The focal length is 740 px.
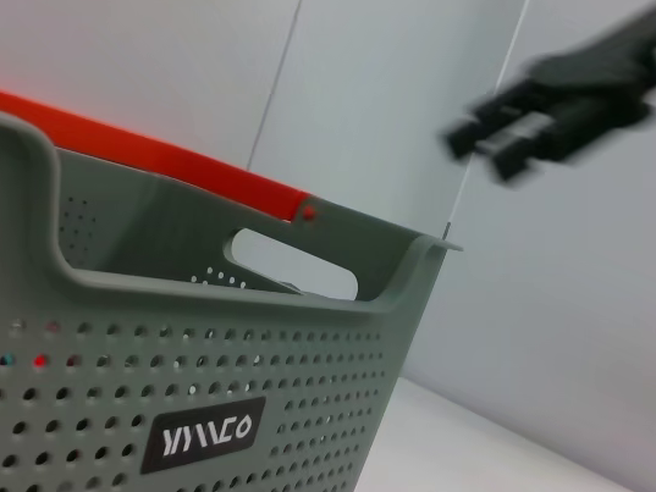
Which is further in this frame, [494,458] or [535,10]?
[535,10]

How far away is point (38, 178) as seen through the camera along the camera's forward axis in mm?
185

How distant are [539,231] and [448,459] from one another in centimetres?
32.4

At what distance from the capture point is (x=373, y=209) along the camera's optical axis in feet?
2.60

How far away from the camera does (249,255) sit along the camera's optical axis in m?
0.70

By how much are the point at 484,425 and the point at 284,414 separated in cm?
59.0

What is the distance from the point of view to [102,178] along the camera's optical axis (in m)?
0.49

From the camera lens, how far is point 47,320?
20.6 cm

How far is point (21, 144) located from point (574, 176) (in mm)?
784

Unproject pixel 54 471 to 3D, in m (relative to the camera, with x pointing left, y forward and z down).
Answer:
(0.082, 0.225, 0.068)

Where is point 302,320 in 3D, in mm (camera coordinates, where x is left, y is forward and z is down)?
(10, 297, 30)

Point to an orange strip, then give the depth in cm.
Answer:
(122, 147), 50.5 cm

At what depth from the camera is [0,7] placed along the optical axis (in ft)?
1.38

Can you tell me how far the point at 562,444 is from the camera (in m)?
0.86

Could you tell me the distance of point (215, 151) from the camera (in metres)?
0.58

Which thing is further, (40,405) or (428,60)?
(428,60)

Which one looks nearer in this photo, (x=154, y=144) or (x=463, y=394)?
(x=154, y=144)

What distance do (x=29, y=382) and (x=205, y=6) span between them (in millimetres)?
384
